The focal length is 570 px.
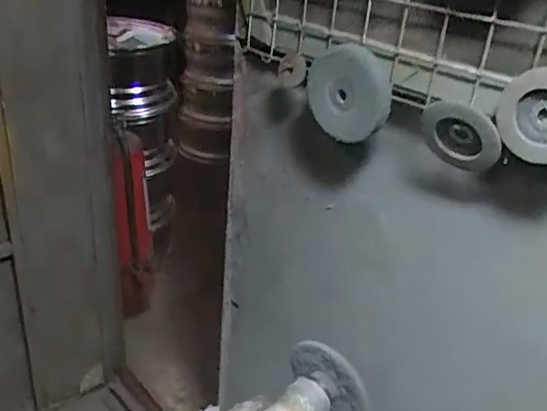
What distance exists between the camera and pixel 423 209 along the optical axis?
78.7 cm

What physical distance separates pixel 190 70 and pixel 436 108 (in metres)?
1.998

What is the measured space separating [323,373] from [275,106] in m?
0.385

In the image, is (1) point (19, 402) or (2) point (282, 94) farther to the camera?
(1) point (19, 402)

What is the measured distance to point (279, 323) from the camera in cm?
102.7

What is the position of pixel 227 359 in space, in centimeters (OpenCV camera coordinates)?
(-8.9, 29.4, 109.0)

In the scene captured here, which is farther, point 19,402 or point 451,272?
point 19,402

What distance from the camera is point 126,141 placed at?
1555mm

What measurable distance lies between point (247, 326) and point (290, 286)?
0.432 feet

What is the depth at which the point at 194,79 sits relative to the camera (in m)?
2.455

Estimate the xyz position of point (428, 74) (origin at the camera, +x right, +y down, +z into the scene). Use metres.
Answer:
(0.177, -0.149, 0.651)

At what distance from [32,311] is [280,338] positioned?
2.285 feet

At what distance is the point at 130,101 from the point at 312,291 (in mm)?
1076

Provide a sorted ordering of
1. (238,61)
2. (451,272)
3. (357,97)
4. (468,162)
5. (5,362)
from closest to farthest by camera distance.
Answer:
(468,162) → (357,97) → (451,272) → (238,61) → (5,362)

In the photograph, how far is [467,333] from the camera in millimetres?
823

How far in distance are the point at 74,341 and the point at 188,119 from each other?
3.691ft

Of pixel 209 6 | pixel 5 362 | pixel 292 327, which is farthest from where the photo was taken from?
pixel 209 6

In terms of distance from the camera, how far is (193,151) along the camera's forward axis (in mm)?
2521

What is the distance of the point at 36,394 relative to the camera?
1.478 m

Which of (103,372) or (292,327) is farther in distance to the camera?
(103,372)

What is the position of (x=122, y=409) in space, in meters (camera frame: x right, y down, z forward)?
(-0.414, 0.558, 1.557)

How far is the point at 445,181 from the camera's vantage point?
734 mm

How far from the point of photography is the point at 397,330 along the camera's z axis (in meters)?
0.897
